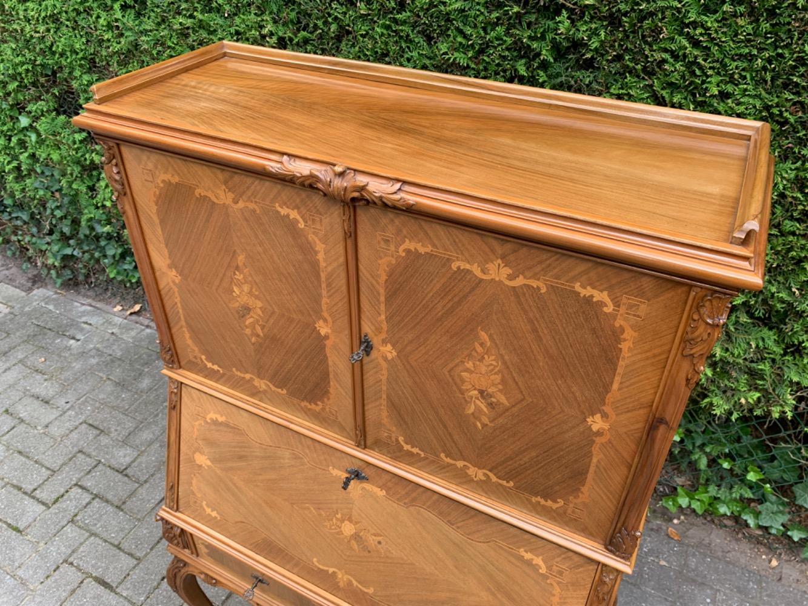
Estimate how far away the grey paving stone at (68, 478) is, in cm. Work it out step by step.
Edges: (40, 499), (89, 457)
Real size ≈ 33.5 cm
Apparent size = √((89 − 40)² + (499 − 457)²) = 65 px
Focal length ≈ 570 px
Distance = focal length × real size / apparent size = 570 × 33.5 / 65 = 293.8 cm
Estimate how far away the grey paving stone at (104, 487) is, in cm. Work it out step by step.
Edges: (86, 474), (129, 496)
Real size ≈ 24.5 cm
Apparent size = √((129 − 86)² + (496 − 474)²) = 48 px
Distance = focal length × real size / apparent size = 570 × 24.5 / 48 = 290.9 cm
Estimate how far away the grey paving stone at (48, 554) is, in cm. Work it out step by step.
Edges: (23, 580), (77, 527)
Real size ≈ 34.7 cm
Apparent size = √((77 − 23)² + (580 − 527)²) = 76 px
Distance = focal length × real size / apparent size = 570 × 34.7 / 76 = 260.2 cm
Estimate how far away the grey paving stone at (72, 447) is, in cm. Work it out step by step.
Edges: (38, 461), (100, 431)
Real size ≈ 37.2 cm
Apparent size = √((100 − 38)² + (461 − 431)²) = 69 px
Distance = focal length × real size / apparent size = 570 × 37.2 / 69 = 307.3 cm
